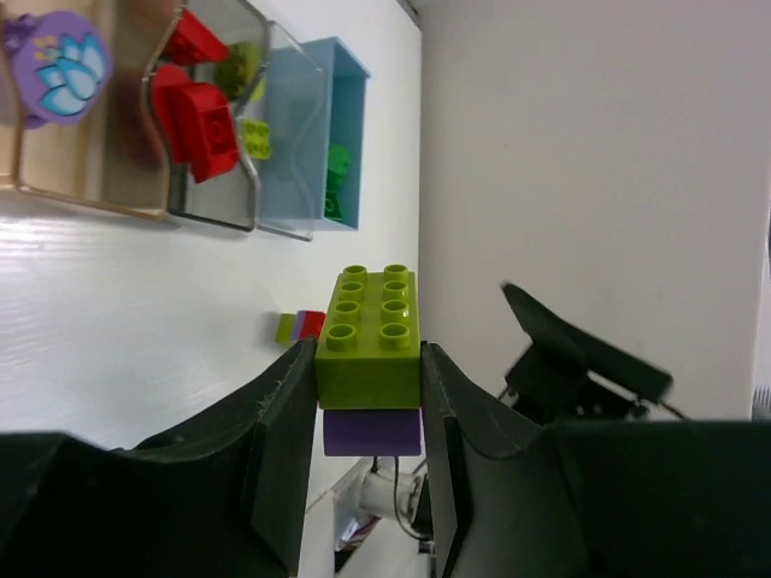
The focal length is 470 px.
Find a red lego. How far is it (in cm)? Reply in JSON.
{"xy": [190, 108], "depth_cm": 29.9}
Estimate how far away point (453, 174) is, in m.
0.884
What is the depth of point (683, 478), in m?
0.031
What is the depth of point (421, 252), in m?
0.929
